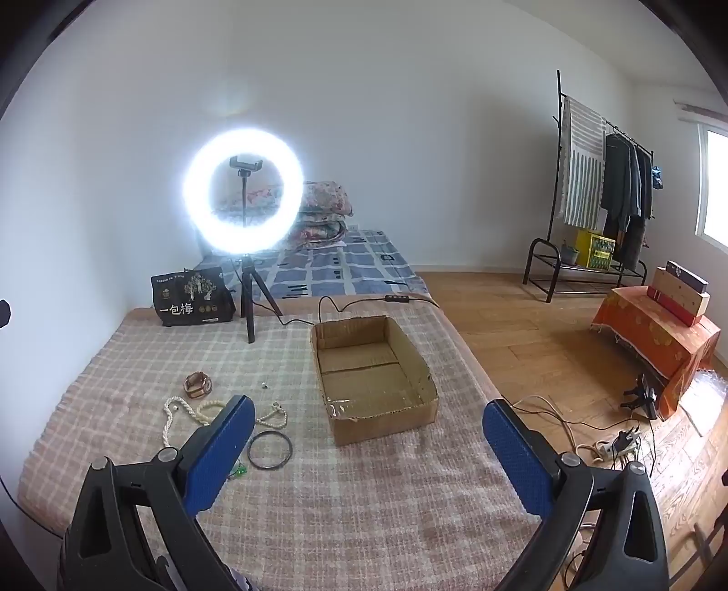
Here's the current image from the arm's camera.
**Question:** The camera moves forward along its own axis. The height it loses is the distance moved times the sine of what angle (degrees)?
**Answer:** 24°

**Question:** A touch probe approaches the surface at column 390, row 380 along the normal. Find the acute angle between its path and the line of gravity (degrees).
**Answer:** 1°

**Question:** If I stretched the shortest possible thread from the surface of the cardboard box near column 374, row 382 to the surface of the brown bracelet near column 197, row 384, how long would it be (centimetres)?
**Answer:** 21.2 centimetres

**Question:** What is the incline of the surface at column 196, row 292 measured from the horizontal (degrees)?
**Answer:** 78°

